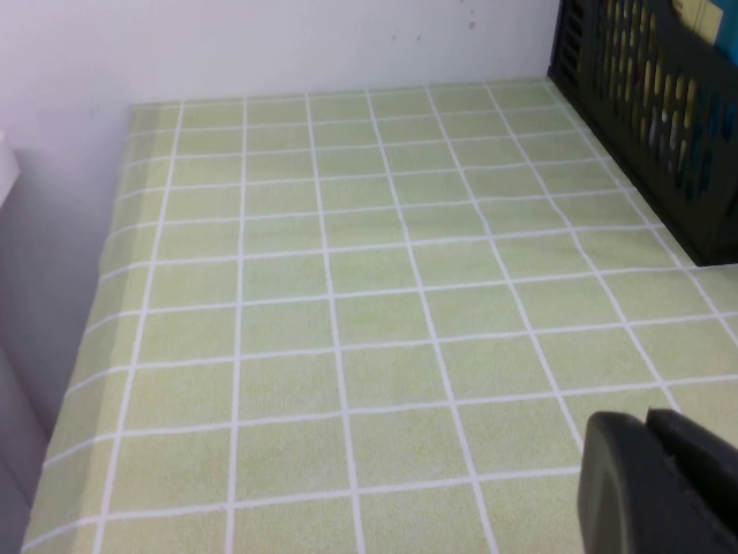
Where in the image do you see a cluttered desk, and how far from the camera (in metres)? I can't spot any cluttered desk.
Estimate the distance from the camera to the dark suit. I'd need a view that shows the dark suit, and this one doesn't.
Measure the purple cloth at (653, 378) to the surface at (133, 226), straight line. I can't spot any purple cloth.
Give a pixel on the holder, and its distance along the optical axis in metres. (646, 115), 0.434 meters
